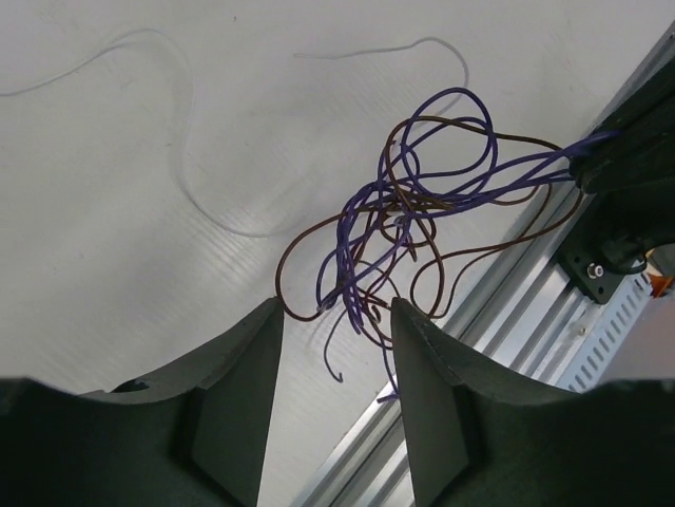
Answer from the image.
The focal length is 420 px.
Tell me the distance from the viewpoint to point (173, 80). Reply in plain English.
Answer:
The picture puts point (173, 80) at a depth of 26.6 cm.
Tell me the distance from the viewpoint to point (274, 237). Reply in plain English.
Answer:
The picture puts point (274, 237) at a depth of 28.5 cm.
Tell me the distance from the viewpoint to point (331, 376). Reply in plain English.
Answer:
The picture puts point (331, 376) at a depth of 29.6 cm.
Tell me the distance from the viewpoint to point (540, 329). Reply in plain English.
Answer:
The picture puts point (540, 329) at a depth of 36.3 cm.
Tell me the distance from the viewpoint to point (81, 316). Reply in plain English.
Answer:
The picture puts point (81, 316) at a depth of 24.4 cm.
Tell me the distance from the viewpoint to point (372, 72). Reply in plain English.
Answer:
The picture puts point (372, 72) at a depth of 31.4 cm.
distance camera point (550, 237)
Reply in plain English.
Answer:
The depth of point (550, 237) is 37.0 cm.
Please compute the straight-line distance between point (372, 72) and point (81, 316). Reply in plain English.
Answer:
A straight line from point (372, 72) to point (81, 316) would be 26.1 cm long.
